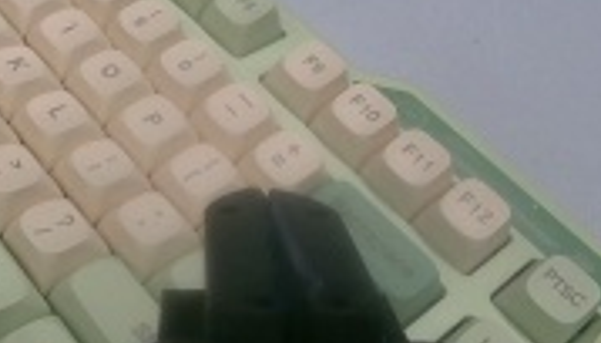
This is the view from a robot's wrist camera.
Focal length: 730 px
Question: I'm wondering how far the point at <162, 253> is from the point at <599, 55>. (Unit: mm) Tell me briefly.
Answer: Approximately 231mm.

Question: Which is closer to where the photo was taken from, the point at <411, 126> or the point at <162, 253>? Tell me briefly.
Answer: The point at <162, 253>, I think.

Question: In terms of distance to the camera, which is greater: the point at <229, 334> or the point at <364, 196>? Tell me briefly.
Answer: the point at <364, 196>

